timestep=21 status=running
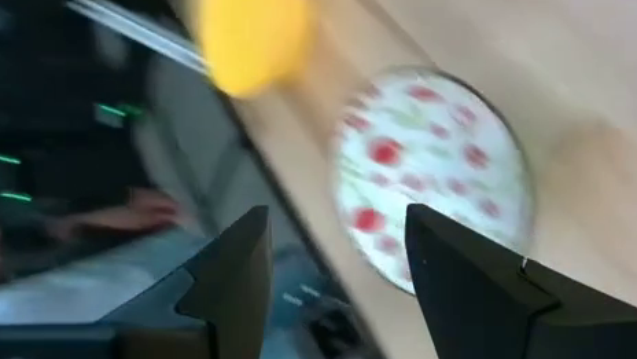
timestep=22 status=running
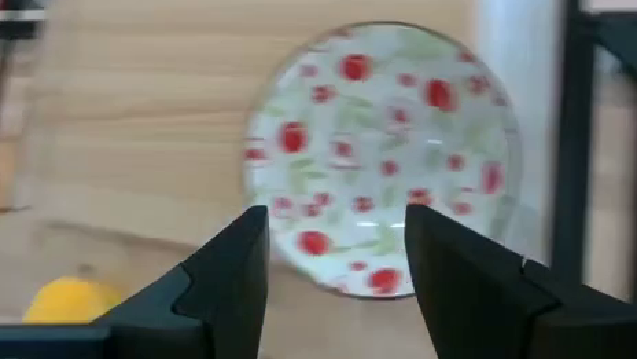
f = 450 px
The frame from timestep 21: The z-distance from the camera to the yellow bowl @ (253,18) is 35.6 cm.
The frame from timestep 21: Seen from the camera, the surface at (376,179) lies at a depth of 27.9 cm.
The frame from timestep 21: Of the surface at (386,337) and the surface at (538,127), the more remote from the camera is the surface at (386,337).
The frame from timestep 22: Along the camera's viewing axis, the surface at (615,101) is 37.3 cm out.
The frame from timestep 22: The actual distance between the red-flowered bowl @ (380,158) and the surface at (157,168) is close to 17.8 cm.
